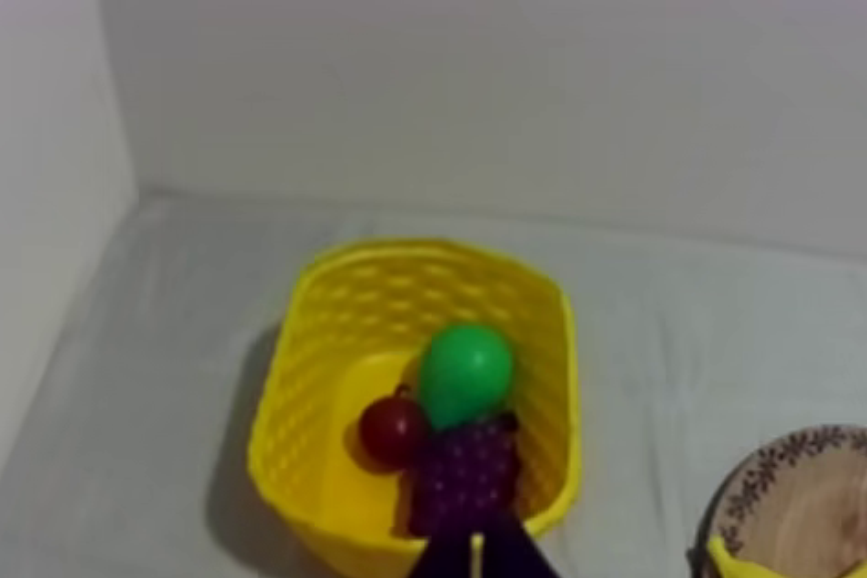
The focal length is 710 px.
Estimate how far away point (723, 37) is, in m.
0.542
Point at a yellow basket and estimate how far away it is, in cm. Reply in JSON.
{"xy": [381, 289], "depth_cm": 51.2}
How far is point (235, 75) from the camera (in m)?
0.610
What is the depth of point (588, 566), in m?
0.459
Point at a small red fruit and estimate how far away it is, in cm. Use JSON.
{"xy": [394, 427], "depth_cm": 47.1}
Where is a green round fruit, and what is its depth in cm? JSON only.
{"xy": [467, 361], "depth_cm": 48.2}
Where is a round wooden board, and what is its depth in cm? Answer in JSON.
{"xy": [838, 498], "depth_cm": 49.5}
